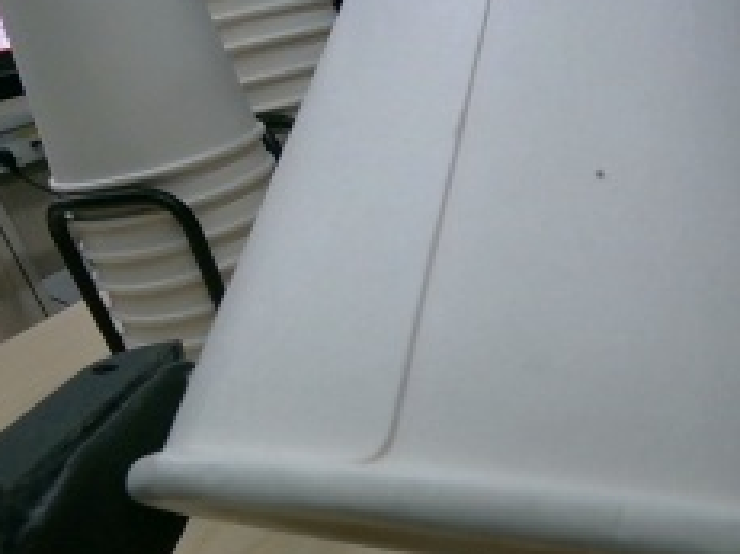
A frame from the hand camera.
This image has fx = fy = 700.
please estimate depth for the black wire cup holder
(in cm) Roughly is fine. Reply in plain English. Looks like 26 cm.
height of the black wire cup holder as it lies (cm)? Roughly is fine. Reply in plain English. I'd say 13 cm.
